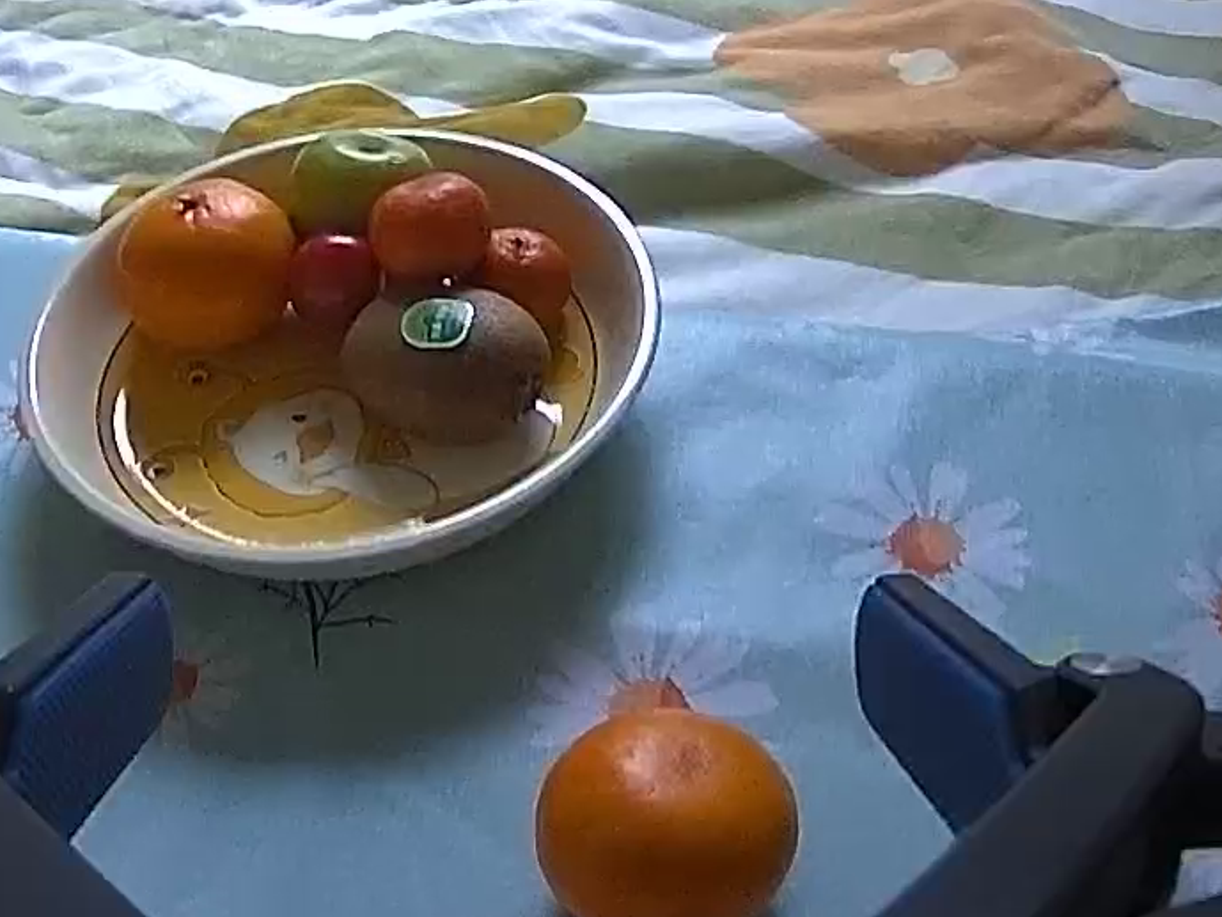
<question>In the image, going from the green apple @ <343, 171> to the kiwi @ <451, 371>, is the direction up or down?</question>
<answer>Down.</answer>
<question>Is the kiwi @ <451, 371> narrow enough for a parallel gripper with a 0.73 in stroke?</question>
<answer>No.</answer>
<question>The location of the kiwi @ <451, 371>: how do I move the small red fruit @ <332, 275> there, using the camera's left/right, up/down and forward/back?</question>
<answer>Right 1.5 in, down 1.1 in and back 1.4 in.</answer>
